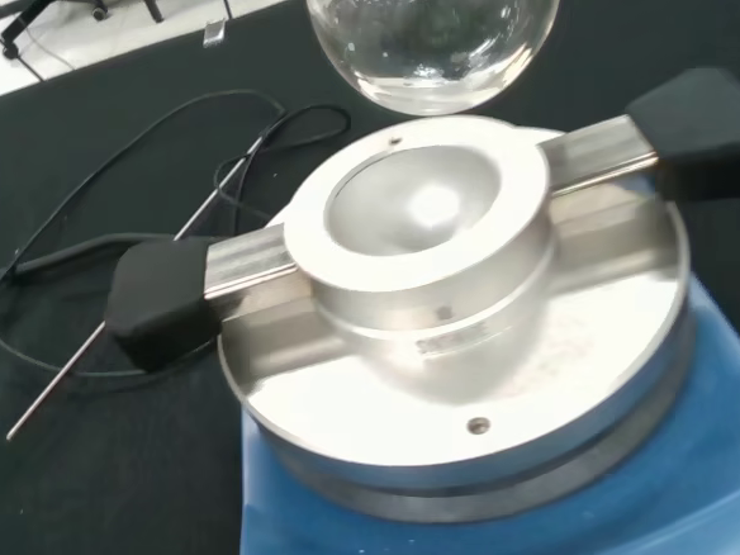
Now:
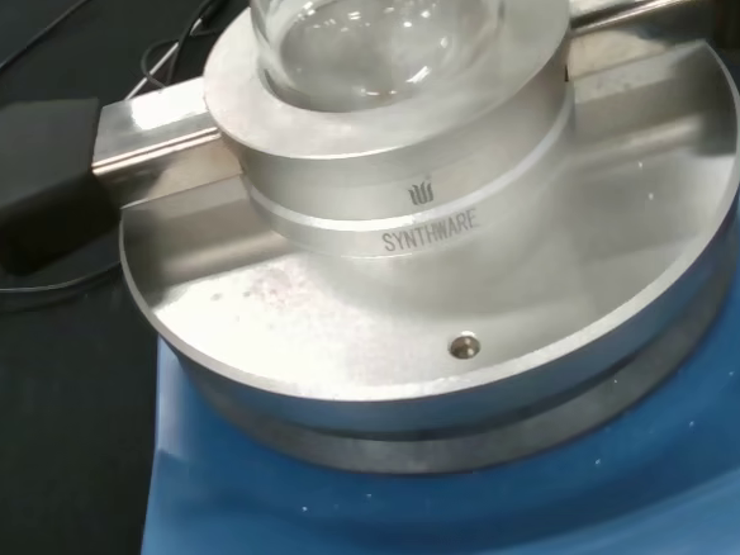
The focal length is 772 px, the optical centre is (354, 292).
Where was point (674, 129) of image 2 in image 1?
[634, 260]
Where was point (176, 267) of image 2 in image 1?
[263, 364]
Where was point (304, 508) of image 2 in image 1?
[362, 551]
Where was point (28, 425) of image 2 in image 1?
[127, 489]
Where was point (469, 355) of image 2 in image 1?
[482, 431]
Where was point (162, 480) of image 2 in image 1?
[251, 529]
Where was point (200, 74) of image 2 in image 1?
[261, 184]
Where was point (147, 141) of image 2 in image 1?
[243, 273]
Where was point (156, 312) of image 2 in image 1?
[249, 398]
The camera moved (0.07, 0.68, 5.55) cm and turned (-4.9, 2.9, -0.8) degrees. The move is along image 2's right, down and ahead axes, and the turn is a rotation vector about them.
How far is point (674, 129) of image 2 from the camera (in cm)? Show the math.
In image 1: (634, 260)
Lens distortion: small
Corrected for the turn = (634, 260) rotated by (4.9, -2.9, 0.8) degrees = (593, 198)
Shift in x = 593 - 674 = -81 px
Pixels from centre = 593 - 354 = 239 px
Depth = (focal length × move right - pixels from centre × move ahead) / shift = (772 × 0.07 - 239 × 5.55) / (-81) = (54.04 - 1326.45) / (-81) = -1272.41 / (-81) = 15.7 cm
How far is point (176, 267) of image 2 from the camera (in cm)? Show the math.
In image 1: (263, 364)
Lens distortion: small
Corrected for the turn = (263, 364) rotated by (4.9, -2.9, 0.8) degrees = (223, 296)
Shift in x = 223 - 176 = 47 px
Pixels from centre = 223 - 354 = -131 px
Depth = (focal length × move right - pixels from centre × move ahead) / shift = (772 × 0.07 - (-131) × 5.55) / 47 = (54.04 - (-727.05)) / 47 = 781.09 / 47 = 16.6 cm
